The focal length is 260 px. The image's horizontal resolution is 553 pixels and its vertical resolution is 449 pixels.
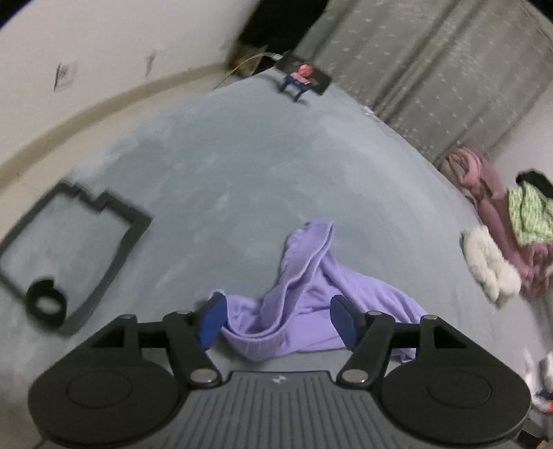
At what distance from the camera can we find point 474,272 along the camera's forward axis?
573 millimetres

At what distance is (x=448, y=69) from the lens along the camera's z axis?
5.005 feet

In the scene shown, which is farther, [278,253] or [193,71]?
[193,71]

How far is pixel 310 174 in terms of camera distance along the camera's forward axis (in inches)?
15.37

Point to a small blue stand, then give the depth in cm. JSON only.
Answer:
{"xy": [301, 79], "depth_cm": 63.1}

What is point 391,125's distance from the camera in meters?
2.040

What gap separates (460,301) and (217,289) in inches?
19.64

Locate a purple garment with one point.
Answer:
[304, 297]

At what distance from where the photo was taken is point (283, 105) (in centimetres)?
55.1

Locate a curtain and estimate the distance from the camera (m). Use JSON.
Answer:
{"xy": [432, 69], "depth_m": 1.583}

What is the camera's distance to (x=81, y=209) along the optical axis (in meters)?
0.157

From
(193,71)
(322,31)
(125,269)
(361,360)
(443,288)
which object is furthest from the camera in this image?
(322,31)

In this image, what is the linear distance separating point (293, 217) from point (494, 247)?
28.75 inches

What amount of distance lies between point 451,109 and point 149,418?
2.701 meters

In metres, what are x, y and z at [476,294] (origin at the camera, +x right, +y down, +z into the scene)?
(0.511, 0.140, 0.512)

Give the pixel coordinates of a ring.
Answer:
[33,304]

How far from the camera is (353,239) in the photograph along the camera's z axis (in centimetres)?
34.1

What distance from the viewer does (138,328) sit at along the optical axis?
0.083 meters

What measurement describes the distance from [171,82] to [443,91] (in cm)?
221.0

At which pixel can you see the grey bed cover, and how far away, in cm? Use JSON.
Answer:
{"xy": [242, 166], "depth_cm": 30.4}

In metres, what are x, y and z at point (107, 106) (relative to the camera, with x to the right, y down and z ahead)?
(-0.735, -0.574, 0.815)

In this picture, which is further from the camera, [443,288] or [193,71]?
[193,71]
